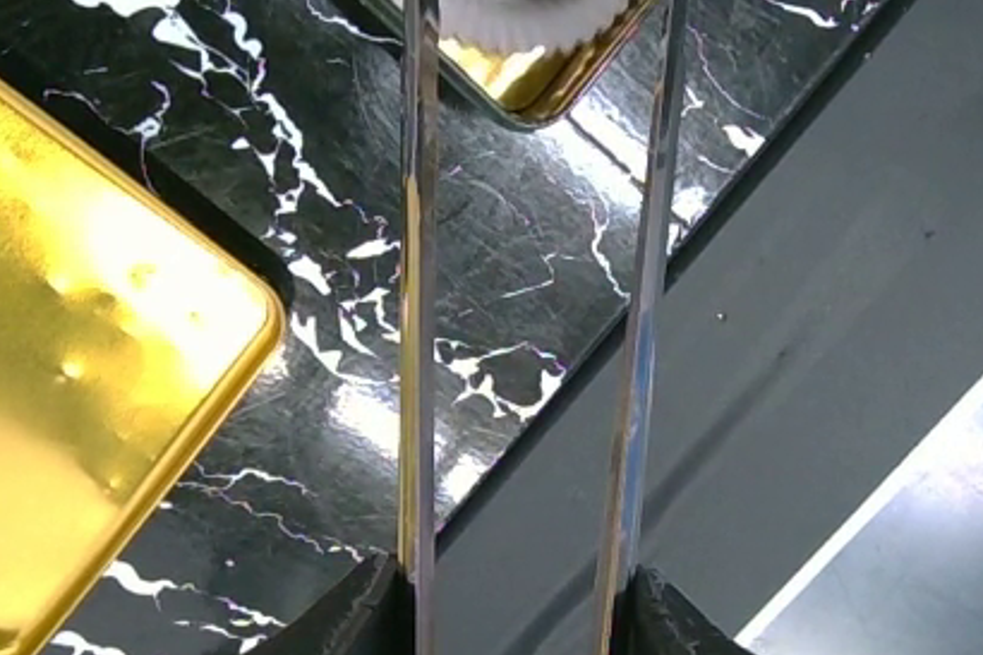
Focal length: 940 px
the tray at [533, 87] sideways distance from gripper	2 millimetres right
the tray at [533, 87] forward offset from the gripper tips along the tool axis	174 millimetres
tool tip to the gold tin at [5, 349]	212 millimetres
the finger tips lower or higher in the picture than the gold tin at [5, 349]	lower
